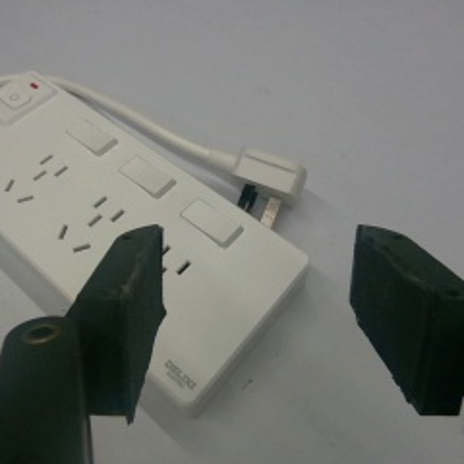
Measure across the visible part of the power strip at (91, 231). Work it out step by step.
Real size ≈ 8.6 cm
Edges: (50, 284), (154, 153)
Apparent size = sqrt((154 - 50)^2 + (284 - 153)^2) = 167 px
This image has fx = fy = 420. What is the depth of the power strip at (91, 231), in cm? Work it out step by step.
Distance from the camera = focal length * real size / apparent size = 420 * 8.6 / 167 = 21.6 cm
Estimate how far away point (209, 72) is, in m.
0.298
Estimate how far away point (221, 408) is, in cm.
18.0
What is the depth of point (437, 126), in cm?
27.1
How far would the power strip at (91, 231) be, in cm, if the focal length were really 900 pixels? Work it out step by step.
Distance from the camera = focal length * real size / apparent size = 900 * 8.6 / 167 = 46.3 cm
